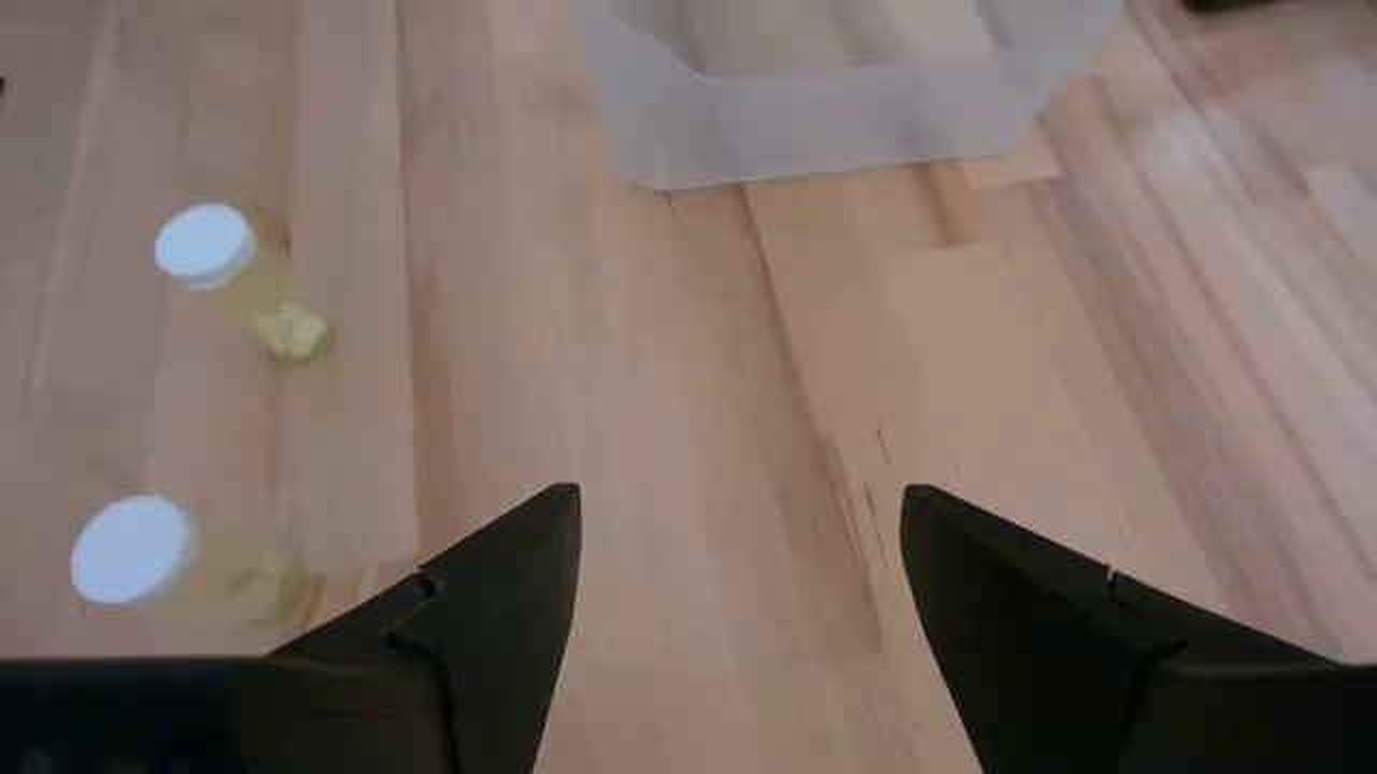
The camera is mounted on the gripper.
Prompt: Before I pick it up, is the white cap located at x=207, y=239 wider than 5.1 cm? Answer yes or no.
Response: no

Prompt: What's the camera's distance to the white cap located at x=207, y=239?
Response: 20.8 cm

